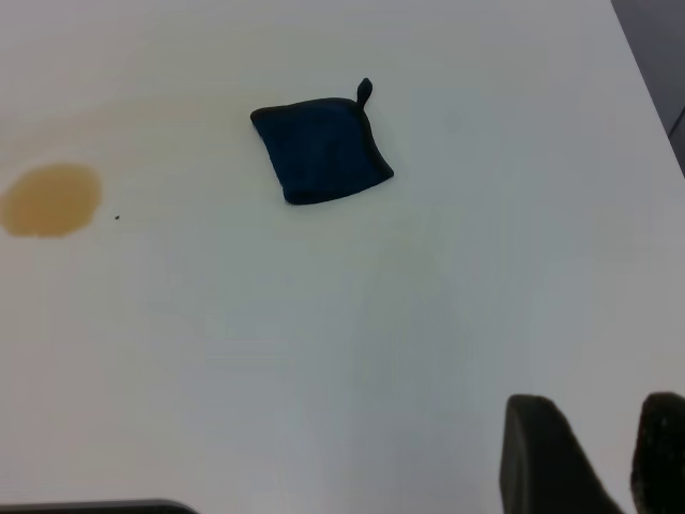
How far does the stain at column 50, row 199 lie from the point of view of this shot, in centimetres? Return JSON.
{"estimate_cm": 59}
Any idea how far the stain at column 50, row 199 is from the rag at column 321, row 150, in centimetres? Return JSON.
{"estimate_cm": 25}
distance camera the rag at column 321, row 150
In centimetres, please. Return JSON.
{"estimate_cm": 61}
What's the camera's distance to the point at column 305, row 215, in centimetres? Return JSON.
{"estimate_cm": 58}
